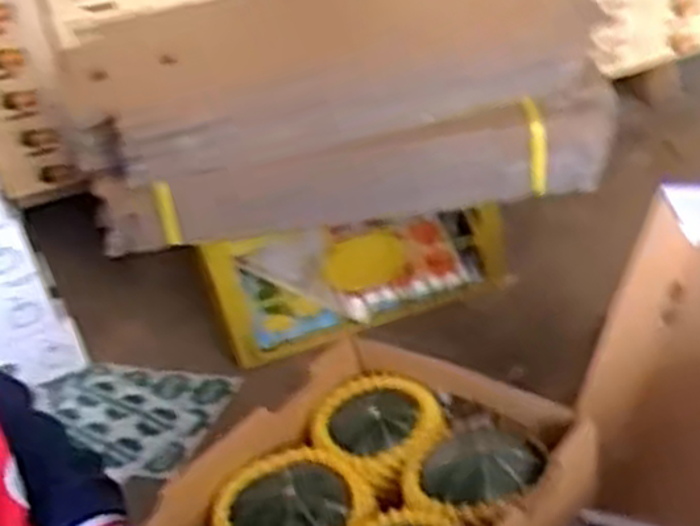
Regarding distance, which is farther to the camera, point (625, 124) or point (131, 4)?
point (625, 124)

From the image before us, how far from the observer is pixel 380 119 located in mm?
1224

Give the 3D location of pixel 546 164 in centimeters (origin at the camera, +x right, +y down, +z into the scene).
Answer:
(25.2, -12.7, 124.5)

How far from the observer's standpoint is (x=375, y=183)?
121.9cm

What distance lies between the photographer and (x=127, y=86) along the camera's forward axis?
1272mm

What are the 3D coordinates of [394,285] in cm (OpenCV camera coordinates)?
(6.7, 3.3, 144.8)

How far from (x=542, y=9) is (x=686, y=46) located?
58.1 centimetres

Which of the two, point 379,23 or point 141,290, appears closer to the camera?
point 379,23

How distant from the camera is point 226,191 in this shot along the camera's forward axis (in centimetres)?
121.3

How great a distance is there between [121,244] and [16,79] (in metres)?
0.366

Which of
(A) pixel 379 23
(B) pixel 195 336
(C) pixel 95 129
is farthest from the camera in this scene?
(B) pixel 195 336

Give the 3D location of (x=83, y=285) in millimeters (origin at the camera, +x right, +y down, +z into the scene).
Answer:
(-418, 38, 1601)

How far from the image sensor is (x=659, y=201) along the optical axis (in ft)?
3.302

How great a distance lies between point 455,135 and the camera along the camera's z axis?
1.223 meters

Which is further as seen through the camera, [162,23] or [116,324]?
[116,324]

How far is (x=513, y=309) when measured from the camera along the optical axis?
4.644 ft

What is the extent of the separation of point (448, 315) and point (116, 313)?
530 mm

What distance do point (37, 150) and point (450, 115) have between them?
2.247 feet

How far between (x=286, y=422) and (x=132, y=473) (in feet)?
1.667

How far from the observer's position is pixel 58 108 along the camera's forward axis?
151.2cm

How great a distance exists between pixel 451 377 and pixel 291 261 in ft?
2.030

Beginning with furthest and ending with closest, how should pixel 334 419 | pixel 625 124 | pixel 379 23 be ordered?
1. pixel 625 124
2. pixel 379 23
3. pixel 334 419

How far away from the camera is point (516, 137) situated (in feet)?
3.928
